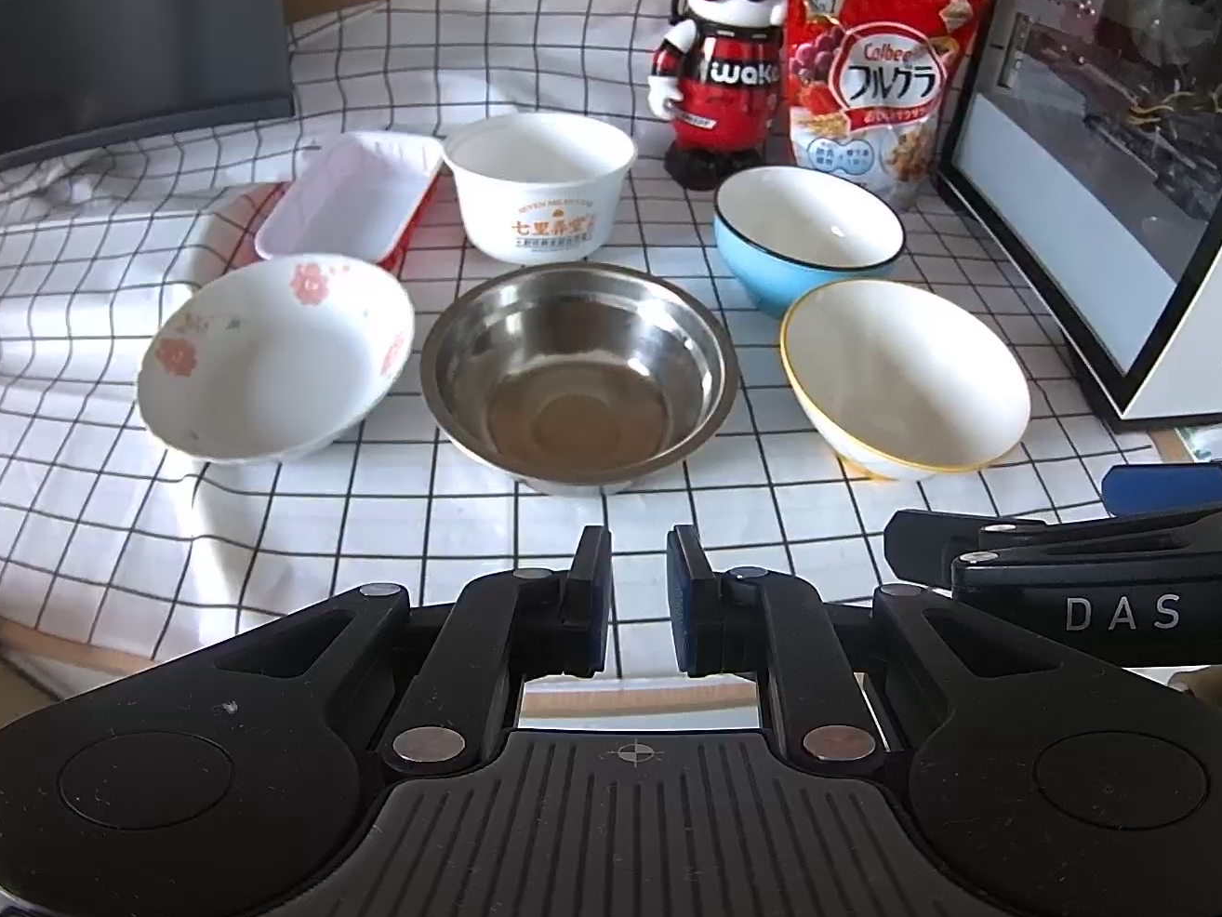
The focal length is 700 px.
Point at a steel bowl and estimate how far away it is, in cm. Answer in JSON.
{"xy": [581, 378], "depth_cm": 44.2}
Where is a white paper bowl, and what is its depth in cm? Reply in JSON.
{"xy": [282, 353], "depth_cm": 44.4}
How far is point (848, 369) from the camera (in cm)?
42.0
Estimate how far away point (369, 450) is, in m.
0.393
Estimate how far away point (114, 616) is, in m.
0.290
